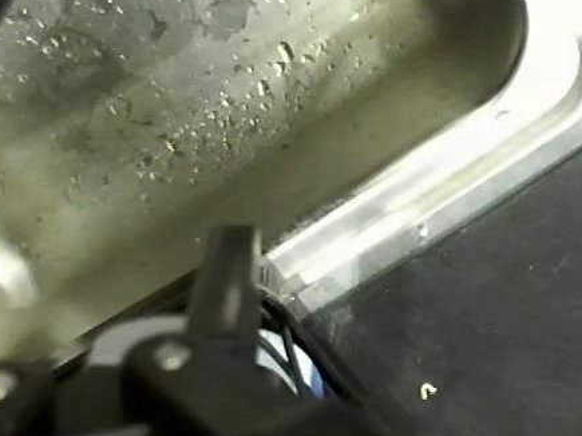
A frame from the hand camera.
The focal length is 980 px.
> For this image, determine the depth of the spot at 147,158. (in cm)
58.4 centimeters
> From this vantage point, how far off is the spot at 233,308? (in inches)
5.1 inches
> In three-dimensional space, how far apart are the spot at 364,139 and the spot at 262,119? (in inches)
3.7 inches
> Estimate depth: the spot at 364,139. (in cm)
48.2 centimeters
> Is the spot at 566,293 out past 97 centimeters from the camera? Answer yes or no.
No
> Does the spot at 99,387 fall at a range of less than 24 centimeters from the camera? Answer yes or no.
Yes
